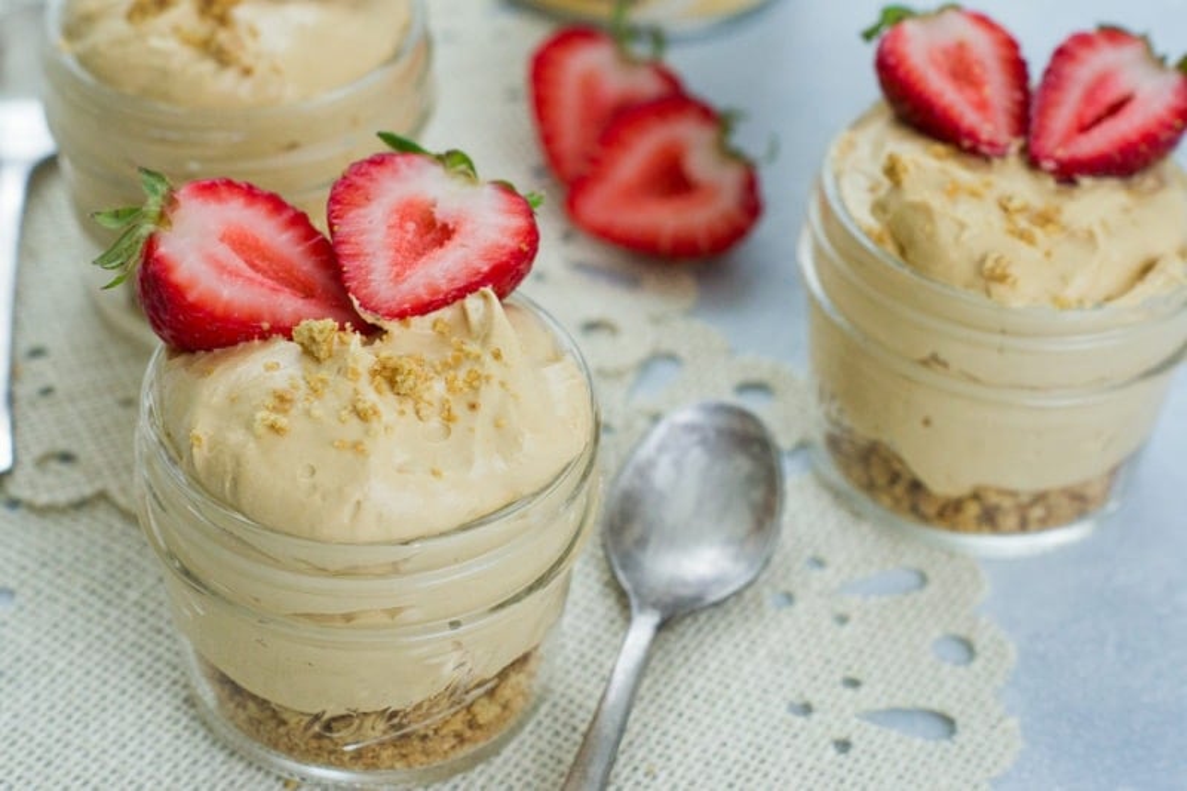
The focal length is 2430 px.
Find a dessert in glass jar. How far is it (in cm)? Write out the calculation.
Pixel: (361, 466)
Opposite edges: (339, 181), (388, 778)
Span in pixels = sqrt((388 - 339)**2 + (778 - 181)**2) = 599 px
Physical span ~ 9.1 cm
Distance from the camera = focal length * physical span / span in pixels = 2430 * 9.1 / 599 = 36.9 cm
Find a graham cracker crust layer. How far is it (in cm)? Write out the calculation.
Pixel: (386, 726)
Opposite edges: (232, 723), (525, 708)
Span in pixels = sqrt((525 - 232)**2 + (723 - 708)**2) = 293 px
Physical span ~ 4.7 cm
Distance from the camera = focal length * physical span / span in pixels = 2430 * 4.7 / 293 = 39.0 cm
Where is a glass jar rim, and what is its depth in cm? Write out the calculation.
Pixel: (471, 527)
Opposite edges: (172, 483), (600, 438)
Span in pixels = sqrt((600 - 172)**2 + (483 - 438)**2) = 430 px
Physical span ~ 6.4 cm
Distance from the camera = focal length * physical span / span in pixels = 2430 * 6.4 / 430 = 36.2 cm
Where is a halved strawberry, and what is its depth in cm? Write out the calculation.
Pixel: (223, 264)
Opposite edges: (95, 217), (347, 297)
Span in pixels = sqrt((347 - 95)**2 + (297 - 217)**2) = 264 px
Physical span ~ 4.1 cm
Distance from the camera = focal length * physical span / span in pixels = 2430 * 4.1 / 264 = 37.7 cm
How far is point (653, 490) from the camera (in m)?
0.436
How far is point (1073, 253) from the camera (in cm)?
41.5
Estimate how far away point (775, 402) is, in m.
0.476
